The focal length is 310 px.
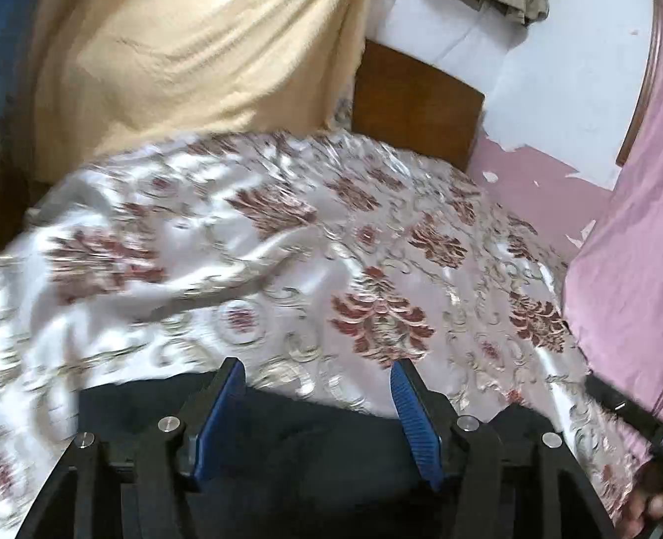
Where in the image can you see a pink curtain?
[660,219]

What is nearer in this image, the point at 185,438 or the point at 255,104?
the point at 185,438

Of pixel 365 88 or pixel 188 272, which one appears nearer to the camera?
pixel 188 272

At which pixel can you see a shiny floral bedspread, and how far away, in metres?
(313, 258), 0.450 metres

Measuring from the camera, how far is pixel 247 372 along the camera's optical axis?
0.264 m

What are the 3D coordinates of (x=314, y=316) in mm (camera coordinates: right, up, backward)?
(-20, -57, -369)

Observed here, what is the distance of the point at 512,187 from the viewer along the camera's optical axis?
121.2cm

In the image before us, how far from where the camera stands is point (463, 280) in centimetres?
56.1

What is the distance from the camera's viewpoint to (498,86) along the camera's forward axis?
128.5cm

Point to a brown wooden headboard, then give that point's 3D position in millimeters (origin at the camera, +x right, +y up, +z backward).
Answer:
(417, 104), at (425, 805, -1296)

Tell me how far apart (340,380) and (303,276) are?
0.525 feet

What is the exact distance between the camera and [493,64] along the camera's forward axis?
1.237 meters

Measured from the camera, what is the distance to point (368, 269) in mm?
482

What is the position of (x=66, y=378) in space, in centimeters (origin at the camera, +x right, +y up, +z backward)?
(-22.2, -8.8, -17.1)

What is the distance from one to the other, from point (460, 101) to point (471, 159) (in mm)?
340

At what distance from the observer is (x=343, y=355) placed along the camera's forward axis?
13.40 inches

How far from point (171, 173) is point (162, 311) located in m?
0.290

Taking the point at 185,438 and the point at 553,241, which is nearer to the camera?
the point at 185,438

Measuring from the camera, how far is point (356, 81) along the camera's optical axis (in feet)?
3.912

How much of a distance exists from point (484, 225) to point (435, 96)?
2.691ft

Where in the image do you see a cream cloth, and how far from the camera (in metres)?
(204, 45), 0.700 metres
